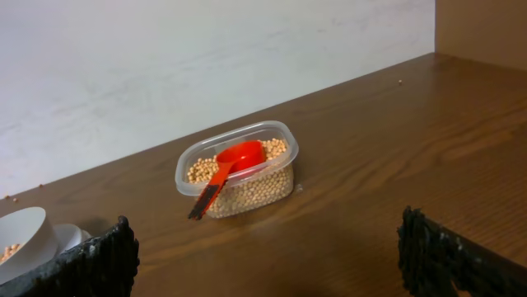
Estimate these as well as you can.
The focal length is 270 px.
The left/right gap between the gripper fingers and the bowl at 39,238 measures 25 centimetres to the left.
Lining my fingers up with the scoop takes a sideways move of 2 centimetres to the left.
Counting only the direction the gripper points, the bowl at 39,238 is ahead of the jaw tips by 15 centimetres.
